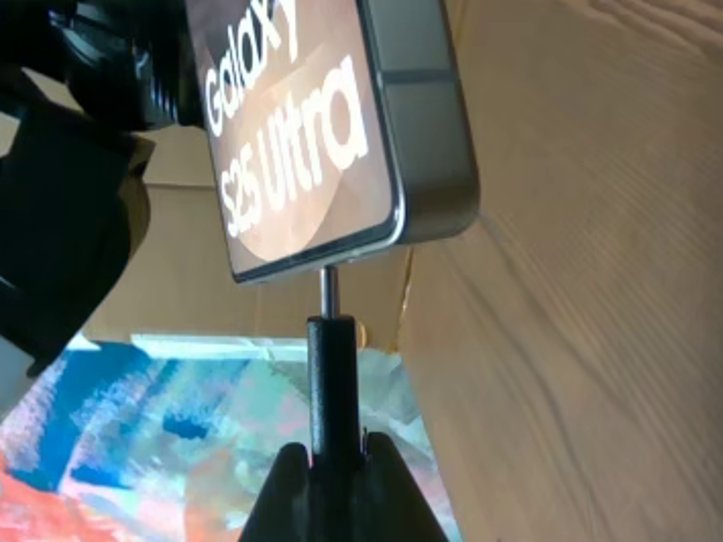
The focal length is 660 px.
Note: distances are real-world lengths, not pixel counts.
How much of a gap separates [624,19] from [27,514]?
3.288ft

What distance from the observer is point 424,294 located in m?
0.749

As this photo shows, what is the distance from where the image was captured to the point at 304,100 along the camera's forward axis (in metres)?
0.076

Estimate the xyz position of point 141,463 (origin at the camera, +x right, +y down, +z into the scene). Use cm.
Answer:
(-31.4, 27.4, 93.4)

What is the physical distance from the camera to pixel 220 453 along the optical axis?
944 mm

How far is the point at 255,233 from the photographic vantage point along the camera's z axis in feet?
0.349

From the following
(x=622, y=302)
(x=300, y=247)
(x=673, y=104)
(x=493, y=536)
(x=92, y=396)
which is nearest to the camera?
(x=300, y=247)

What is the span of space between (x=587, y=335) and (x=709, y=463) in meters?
0.117

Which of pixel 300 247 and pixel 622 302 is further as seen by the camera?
pixel 622 302

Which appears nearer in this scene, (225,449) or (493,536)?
(493,536)

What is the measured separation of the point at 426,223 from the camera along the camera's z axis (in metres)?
0.061

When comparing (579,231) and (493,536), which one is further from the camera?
(493,536)

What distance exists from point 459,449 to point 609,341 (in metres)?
0.274

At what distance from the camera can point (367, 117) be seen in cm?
6.2

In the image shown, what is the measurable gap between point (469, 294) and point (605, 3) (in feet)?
0.926

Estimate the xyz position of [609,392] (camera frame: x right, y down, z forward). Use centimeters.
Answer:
(14.0, 6.8, 38.6)

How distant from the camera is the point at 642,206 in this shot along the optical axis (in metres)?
0.363

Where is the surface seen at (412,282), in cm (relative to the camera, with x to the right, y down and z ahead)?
(6.1, 1.3, 80.9)

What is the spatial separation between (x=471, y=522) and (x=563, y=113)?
1.161 ft

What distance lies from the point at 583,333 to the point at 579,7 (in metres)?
0.210

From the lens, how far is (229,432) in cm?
92.5

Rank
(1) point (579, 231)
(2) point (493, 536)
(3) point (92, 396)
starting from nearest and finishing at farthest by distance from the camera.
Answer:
(1) point (579, 231) → (2) point (493, 536) → (3) point (92, 396)

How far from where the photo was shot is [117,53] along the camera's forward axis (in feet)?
0.630
